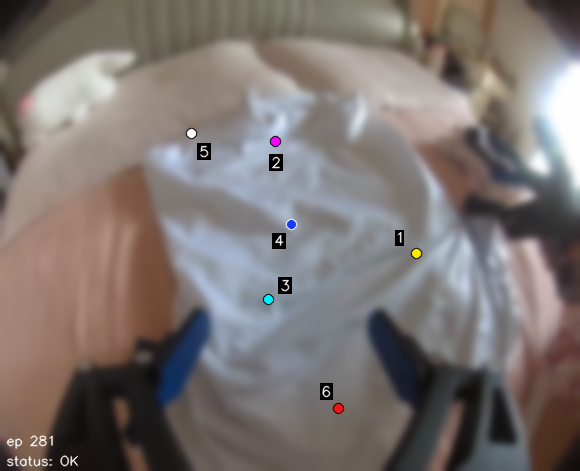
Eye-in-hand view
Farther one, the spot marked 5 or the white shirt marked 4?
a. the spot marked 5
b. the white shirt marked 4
a

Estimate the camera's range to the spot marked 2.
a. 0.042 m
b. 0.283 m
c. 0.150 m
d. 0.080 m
b

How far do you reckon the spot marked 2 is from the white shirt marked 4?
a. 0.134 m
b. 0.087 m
a

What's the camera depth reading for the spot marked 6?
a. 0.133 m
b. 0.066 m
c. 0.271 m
a

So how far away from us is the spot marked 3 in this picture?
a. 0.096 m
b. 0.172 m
b

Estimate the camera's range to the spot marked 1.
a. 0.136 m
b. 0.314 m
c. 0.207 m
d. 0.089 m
c

